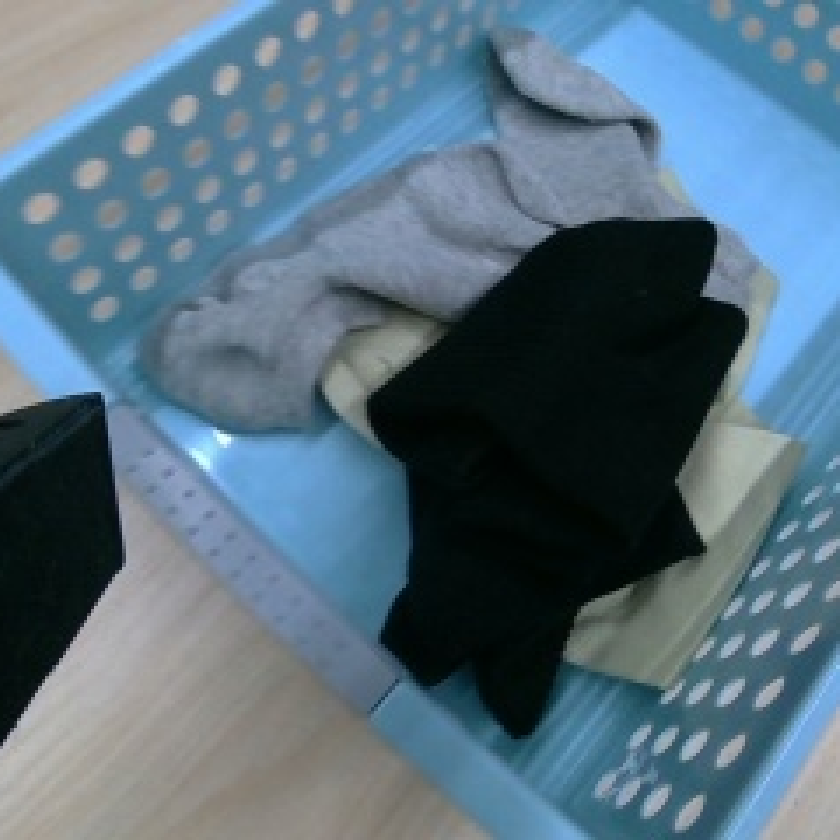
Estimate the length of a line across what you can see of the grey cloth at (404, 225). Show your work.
Actual span ≈ 19.6 cm
Endpoints: (147, 370), (629, 99)
Span in the image = √((629 - 147)² + (370 - 99)²) = 553 px
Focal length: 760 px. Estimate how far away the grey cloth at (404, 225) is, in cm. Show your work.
Distance from the camera = focal length × actual span / span in the image = 760 × 19.6 / 553 = 26.9 cm
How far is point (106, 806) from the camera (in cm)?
20.1
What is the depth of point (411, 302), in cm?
24.3
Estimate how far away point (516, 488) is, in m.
0.19
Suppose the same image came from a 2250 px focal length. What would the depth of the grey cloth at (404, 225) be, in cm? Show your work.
Distance from the camera = focal length × actual span / span in the image = 2250 × 19.6 / 553 = 79.7 cm
